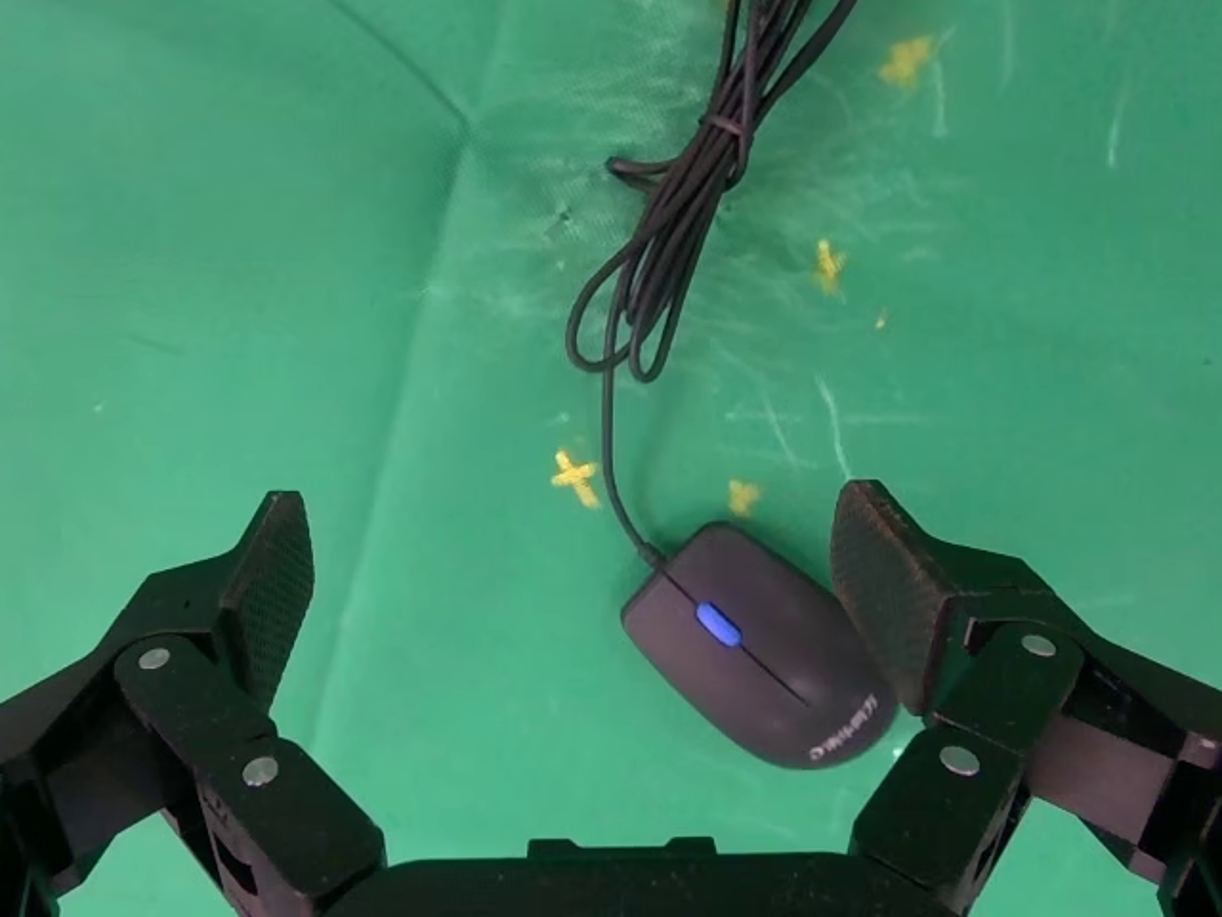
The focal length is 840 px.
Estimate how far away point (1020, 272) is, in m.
0.260
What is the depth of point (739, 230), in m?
0.245
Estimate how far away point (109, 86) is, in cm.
21.4
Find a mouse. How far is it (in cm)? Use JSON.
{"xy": [739, 629], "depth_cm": 27.9}
